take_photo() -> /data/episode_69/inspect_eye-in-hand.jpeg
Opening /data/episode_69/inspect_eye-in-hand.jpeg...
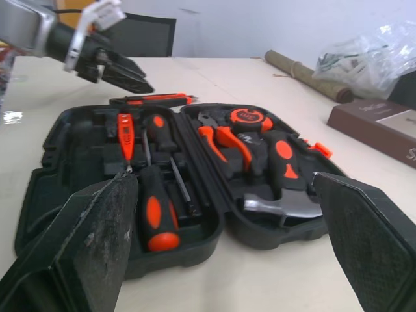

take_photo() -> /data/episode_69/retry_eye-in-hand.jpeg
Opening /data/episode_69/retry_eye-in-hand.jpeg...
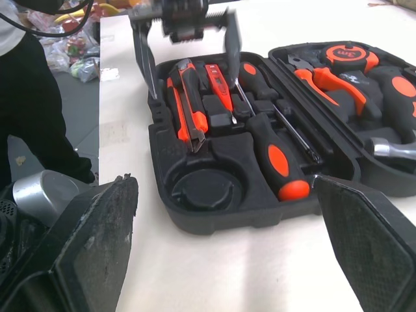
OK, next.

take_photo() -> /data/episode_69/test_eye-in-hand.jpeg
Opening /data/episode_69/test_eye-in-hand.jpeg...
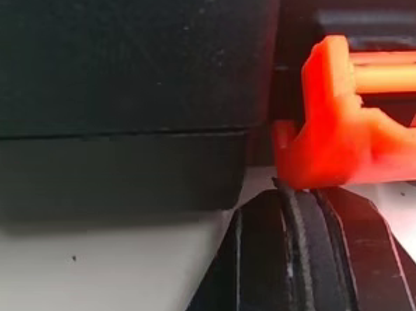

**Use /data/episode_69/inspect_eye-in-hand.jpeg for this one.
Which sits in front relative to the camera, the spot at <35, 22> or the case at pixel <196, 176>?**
The case at pixel <196, 176>, by the look of it.

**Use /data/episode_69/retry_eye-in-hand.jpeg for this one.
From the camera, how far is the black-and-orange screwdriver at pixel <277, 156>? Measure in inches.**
It's about 7.7 inches away.

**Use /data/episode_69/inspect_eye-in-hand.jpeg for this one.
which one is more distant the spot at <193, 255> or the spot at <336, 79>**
My answer is the spot at <336, 79>.

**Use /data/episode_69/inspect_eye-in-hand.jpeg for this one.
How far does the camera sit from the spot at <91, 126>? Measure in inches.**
The depth is 12.6 inches.

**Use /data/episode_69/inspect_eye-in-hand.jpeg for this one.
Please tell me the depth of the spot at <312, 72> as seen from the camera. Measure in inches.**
Roughly 26.9 inches.

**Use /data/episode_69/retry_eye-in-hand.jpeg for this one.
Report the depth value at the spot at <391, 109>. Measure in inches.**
About 9.1 inches.

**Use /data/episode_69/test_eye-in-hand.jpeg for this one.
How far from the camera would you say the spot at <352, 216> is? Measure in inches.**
The spot at <352, 216> sits about 2.8 inches away.

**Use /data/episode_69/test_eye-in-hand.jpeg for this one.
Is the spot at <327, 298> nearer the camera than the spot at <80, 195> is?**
yes

